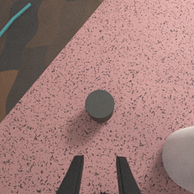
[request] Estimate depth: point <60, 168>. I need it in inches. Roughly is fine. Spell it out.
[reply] Eight inches
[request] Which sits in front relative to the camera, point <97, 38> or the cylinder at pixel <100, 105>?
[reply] The cylinder at pixel <100, 105>
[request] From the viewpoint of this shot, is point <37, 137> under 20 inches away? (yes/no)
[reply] Yes
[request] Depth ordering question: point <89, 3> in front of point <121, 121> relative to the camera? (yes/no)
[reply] No
